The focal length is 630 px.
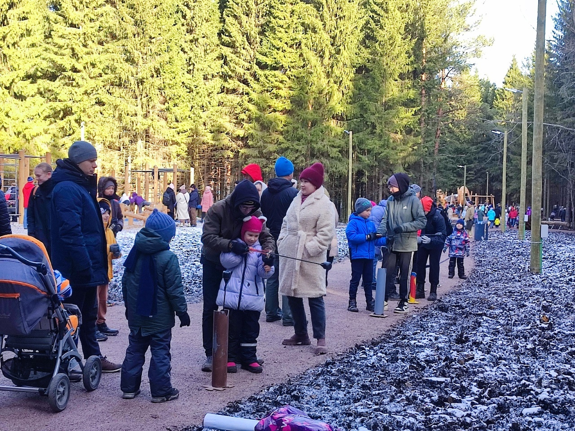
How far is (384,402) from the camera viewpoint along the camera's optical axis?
5.75m

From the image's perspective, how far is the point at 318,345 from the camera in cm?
784

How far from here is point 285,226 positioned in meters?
8.34

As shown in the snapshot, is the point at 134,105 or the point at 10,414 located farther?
the point at 134,105

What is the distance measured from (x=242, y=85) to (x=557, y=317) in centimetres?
4465

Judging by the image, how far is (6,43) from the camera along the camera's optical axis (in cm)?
4144

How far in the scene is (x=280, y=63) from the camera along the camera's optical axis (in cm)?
5066

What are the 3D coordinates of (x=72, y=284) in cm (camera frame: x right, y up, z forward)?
(-210, -68, 611)

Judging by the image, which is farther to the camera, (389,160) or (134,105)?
(389,160)

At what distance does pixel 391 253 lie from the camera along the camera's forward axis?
10.8 m

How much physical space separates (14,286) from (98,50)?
43.6m

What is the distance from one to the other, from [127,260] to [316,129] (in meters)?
45.3

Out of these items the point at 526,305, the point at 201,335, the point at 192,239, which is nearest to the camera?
the point at 201,335

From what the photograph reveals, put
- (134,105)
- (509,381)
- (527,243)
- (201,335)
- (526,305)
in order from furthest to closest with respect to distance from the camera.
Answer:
(134,105), (527,243), (526,305), (201,335), (509,381)

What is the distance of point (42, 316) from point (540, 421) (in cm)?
428

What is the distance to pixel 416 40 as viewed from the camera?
195ft

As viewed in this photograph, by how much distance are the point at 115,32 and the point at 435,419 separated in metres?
45.6

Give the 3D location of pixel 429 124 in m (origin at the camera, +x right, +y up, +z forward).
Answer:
(14.08, 9.05, 62.06)

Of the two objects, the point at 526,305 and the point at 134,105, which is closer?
the point at 526,305

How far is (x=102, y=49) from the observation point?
4550 centimetres

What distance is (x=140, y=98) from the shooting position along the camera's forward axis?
158ft

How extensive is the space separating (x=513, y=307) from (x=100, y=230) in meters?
7.86

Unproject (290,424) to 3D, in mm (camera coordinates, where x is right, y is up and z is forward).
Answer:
(20, -1257, 3760)
